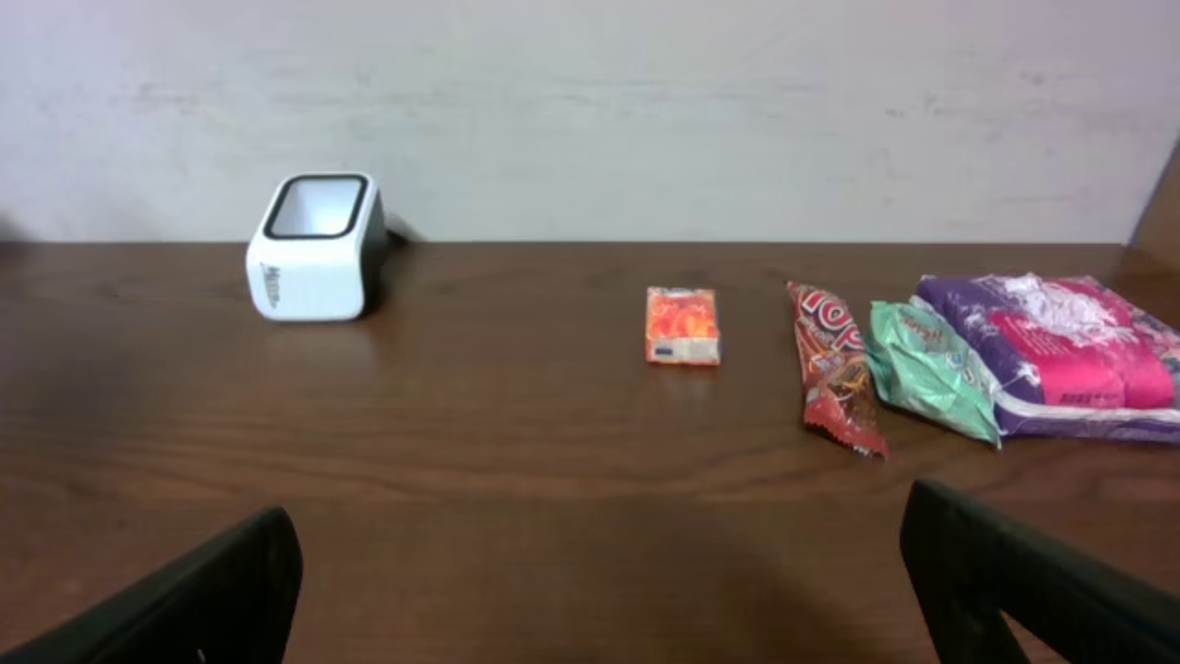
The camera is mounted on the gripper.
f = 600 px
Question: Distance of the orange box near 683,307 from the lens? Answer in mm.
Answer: approximately 444 millimetres

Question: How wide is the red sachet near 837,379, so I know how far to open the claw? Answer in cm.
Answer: approximately 4.3 centimetres

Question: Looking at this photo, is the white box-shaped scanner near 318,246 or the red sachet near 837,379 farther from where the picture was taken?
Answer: the white box-shaped scanner

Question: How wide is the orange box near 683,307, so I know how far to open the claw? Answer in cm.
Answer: approximately 5.1 centimetres

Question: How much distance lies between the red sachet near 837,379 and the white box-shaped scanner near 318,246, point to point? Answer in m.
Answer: approximately 0.380 metres

